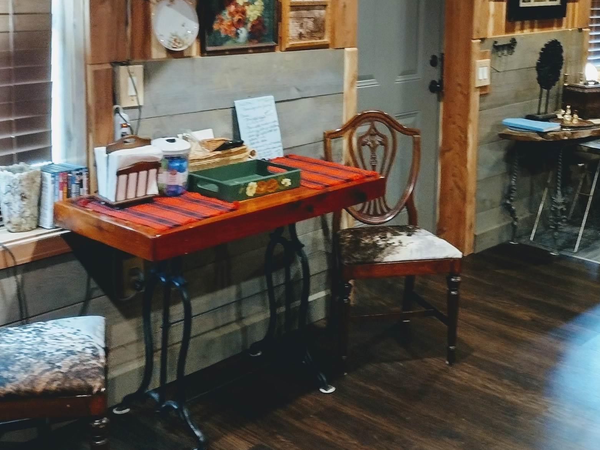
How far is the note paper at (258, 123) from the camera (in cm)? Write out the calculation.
Endpoints: (254, 97), (263, 158)
Actual span ≈ 24.3 cm
Apparent span = sqrt((263 - 254)^2 + (158 - 97)^2) = 62 px
Focal length ≈ 920 px
Distance = focal length * actual span / apparent span = 920 * 24.3 / 62 = 360.6 cm
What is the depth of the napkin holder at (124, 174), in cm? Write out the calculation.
Endpoints: (95, 165), (160, 165)
Actual span ≈ 21.5 cm
Apparent span = 160 - 95 = 65 px
Distance = focal length * actual span / apparent span = 920 * 21.5 / 65 = 304.3 cm
